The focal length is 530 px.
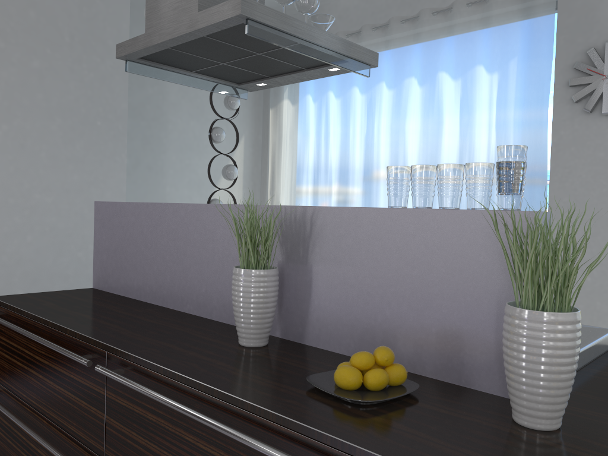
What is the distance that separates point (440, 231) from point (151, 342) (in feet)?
3.11

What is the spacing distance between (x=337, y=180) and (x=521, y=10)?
7.21 ft

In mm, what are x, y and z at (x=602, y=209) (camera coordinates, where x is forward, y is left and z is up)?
(3682, -2086, 127)

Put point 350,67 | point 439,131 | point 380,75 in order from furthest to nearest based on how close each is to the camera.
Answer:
point 380,75 > point 439,131 > point 350,67

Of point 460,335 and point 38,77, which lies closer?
point 460,335

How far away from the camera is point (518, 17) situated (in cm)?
420

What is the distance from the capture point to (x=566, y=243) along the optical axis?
3.49 feet

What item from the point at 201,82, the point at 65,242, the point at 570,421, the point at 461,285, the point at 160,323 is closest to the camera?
the point at 570,421

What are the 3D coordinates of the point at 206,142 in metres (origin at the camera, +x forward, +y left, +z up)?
(5.71, 1.05, 0.93)

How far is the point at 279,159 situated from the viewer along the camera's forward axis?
5990 millimetres

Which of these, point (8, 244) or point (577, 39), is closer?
point (8, 244)

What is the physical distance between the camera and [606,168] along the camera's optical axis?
3664mm

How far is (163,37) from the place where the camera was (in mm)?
2381

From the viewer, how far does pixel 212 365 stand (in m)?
1.44

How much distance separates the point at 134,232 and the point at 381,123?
3.22 metres

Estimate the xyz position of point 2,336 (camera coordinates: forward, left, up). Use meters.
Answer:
(2.26, 1.29, -0.47)

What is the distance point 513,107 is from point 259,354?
3485 mm

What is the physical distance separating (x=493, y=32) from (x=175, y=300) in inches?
136

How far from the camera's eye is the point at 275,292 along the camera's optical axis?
5.41ft

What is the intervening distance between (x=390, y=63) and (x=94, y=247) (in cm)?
334

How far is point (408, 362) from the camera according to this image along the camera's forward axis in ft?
4.72

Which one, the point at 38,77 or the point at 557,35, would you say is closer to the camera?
the point at 38,77

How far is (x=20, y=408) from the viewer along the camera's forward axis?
6.95ft
